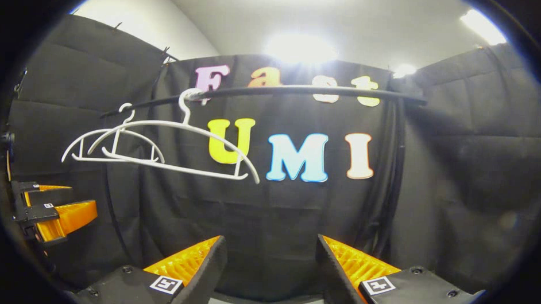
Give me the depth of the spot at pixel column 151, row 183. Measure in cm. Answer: approx. 97.6 centimetres
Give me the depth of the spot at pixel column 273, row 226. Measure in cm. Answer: approx. 95.1 centimetres
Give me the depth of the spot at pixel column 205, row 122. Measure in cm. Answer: approx. 110.9 centimetres
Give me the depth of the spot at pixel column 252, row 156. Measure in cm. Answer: approx. 105.1 centimetres
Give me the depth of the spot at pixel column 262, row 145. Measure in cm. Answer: approx. 106.2 centimetres
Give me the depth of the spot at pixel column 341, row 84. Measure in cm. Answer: approx. 110.4 centimetres
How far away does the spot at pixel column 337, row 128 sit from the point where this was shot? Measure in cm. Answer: approx. 103.6 centimetres
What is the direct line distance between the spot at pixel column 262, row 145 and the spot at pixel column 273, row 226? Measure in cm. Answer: approx. 52.6 centimetres
